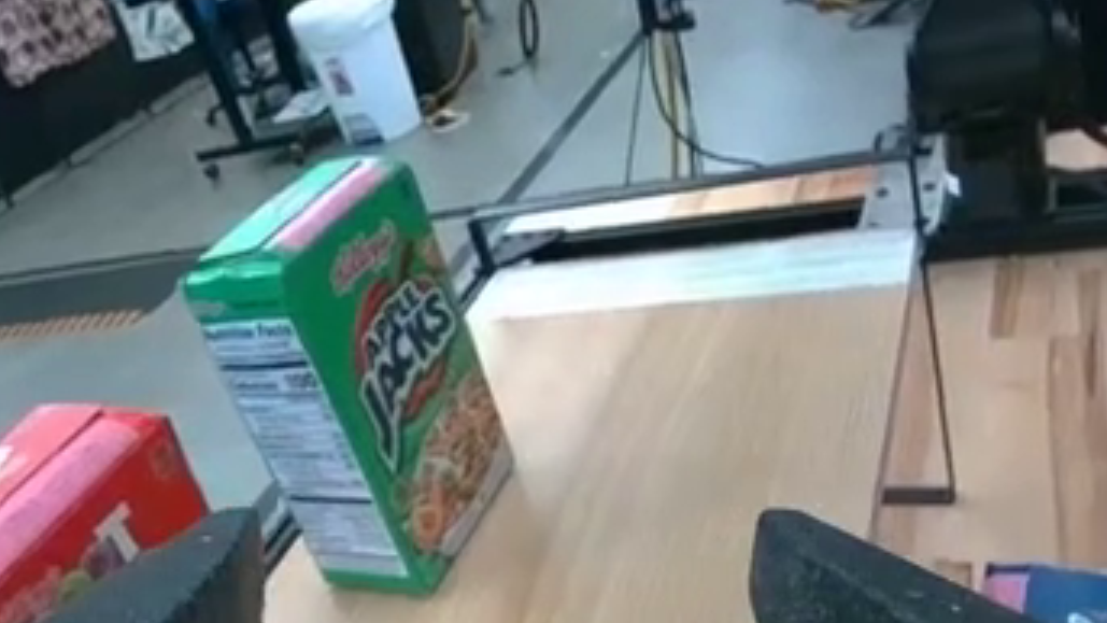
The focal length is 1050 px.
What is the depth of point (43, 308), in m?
3.846
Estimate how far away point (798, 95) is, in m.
3.273
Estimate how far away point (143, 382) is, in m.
3.002
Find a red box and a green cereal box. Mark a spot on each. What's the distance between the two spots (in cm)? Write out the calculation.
Red box: at (72, 495), depth ≈ 20.7 cm
Green cereal box: at (317, 292), depth ≈ 29.2 cm
Difference in the image plane ≈ 6.2 cm
Depth difference = 29.2 - 20.7 = 8.5 cm
Straight-line distance = √(difference in the image plane² + depth difference²) = √(6.2² + 8.5²) = 10.5 cm
